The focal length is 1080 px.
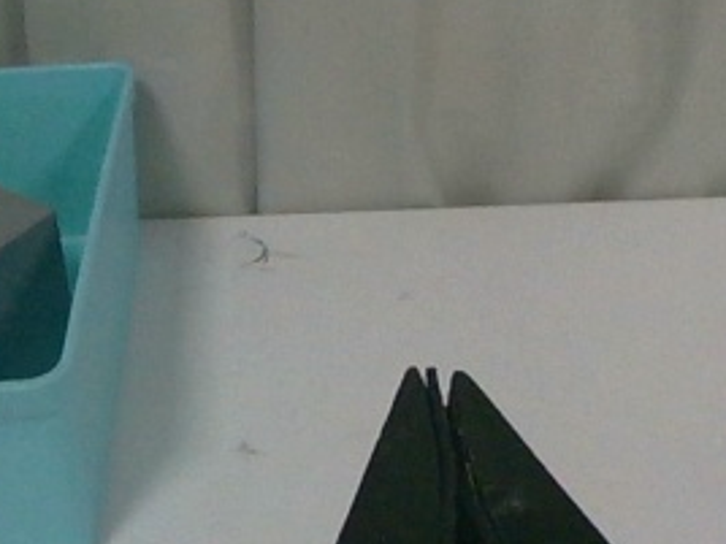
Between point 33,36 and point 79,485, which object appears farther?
point 33,36

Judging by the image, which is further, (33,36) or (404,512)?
(33,36)

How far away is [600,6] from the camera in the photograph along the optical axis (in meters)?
0.54

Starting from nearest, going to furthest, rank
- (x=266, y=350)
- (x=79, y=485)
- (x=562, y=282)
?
(x=79, y=485) → (x=266, y=350) → (x=562, y=282)

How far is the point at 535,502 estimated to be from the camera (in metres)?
0.08

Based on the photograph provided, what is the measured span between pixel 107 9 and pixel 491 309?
0.789 ft

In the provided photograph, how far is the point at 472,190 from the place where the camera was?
2.009 feet

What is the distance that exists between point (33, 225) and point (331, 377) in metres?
0.15

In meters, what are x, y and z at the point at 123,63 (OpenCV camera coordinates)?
(-0.122, -0.106, 0.535)

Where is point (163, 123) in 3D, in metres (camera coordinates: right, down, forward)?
(-0.106, -0.079, 0.563)

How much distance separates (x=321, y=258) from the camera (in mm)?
572

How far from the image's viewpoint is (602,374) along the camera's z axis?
0.51 meters

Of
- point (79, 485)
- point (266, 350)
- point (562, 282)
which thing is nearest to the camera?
point (79, 485)

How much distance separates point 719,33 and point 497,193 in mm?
147

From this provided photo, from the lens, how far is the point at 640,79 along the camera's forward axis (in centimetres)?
57.2

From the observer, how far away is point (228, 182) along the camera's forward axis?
0.60 metres

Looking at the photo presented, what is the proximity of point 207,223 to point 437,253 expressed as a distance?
12.8 centimetres

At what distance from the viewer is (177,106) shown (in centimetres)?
55.8

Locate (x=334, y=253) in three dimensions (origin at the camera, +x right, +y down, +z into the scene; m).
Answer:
(-0.016, -0.011, 0.576)

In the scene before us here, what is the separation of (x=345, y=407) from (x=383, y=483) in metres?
0.41

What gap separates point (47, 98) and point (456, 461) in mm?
486

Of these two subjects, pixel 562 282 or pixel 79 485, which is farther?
pixel 562 282

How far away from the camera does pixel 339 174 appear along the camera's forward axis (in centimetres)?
59.1
